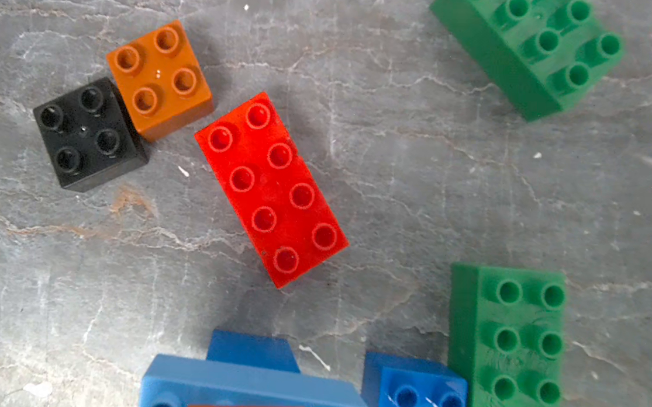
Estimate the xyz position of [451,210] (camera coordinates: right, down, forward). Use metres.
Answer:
(0.050, 0.003, 0.183)

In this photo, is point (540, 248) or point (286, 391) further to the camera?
point (540, 248)

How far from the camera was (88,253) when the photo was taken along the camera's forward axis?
0.15 m

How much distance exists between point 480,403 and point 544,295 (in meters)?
0.04

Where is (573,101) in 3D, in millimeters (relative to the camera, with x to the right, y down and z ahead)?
(90, -36, 175)

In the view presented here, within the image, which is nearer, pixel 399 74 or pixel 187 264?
pixel 187 264

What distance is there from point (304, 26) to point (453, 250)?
11.0 cm

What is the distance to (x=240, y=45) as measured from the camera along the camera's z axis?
166 millimetres

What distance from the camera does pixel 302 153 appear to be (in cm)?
17.0

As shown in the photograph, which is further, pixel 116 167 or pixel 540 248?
pixel 540 248

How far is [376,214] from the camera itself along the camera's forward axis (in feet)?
0.58

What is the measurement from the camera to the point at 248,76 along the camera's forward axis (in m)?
0.17

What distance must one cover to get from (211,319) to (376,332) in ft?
0.23

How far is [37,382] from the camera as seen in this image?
0.14 meters

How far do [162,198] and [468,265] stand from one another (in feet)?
0.42

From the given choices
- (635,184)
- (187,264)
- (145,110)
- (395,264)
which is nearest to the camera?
(145,110)

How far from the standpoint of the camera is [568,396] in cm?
19.1

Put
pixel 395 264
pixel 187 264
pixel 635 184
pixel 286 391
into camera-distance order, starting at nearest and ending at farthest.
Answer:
1. pixel 286 391
2. pixel 187 264
3. pixel 395 264
4. pixel 635 184

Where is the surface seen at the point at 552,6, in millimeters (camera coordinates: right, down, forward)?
(83, -70, 175)

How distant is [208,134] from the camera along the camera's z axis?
0.14 m

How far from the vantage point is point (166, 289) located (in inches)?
6.08

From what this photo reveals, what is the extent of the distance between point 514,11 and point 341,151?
3.14 inches

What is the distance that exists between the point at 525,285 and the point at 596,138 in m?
0.07
